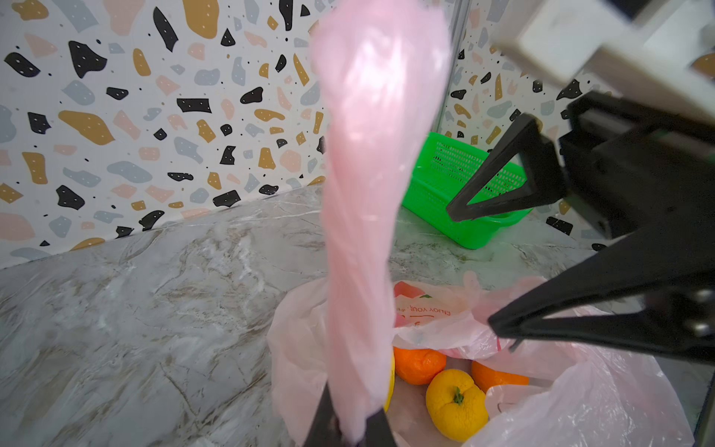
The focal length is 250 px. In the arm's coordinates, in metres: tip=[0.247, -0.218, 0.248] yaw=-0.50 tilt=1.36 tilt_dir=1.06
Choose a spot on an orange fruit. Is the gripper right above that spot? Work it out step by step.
Orange fruit: pixel (418, 364)
Spot straight below the gripper: below the image
Offset right in the image ≈ 0.095 m
Offset up in the image ≈ 0.103 m
Image right, in the arm's axes = (cos(yaw), sin(yaw)) = (cos(-0.50), sin(-0.50)) = (0.878, -0.479)
Image up, in the arm's axes = (-sin(yaw), cos(yaw)) = (0.479, 0.878)
Move = offset right * image right + offset up * image up = 0.095 * (0.878, -0.479) + 0.103 * (0.479, 0.878) = (0.133, 0.045) m
Target = tip + move = (0.247, -0.218) + (0.133, 0.045) = (0.380, -0.173) m
Distance to move = sqrt(0.133^2 + 0.045^2) = 0.140 m
Lined up (within 0.02 m)? 0.140 >= 0.02, so no
